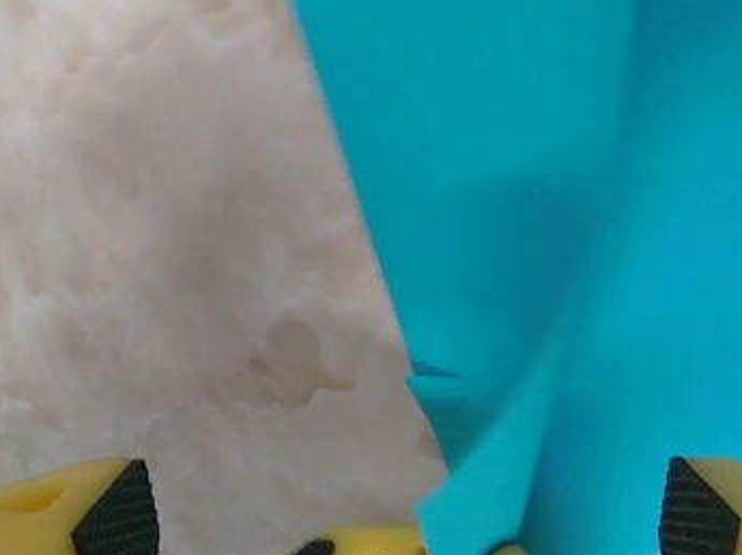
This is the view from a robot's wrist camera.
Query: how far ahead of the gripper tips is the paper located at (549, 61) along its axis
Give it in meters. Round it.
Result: about 0.08 meters
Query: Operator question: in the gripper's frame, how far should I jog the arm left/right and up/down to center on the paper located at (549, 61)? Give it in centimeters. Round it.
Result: 3 centimeters right; 2 centimeters up
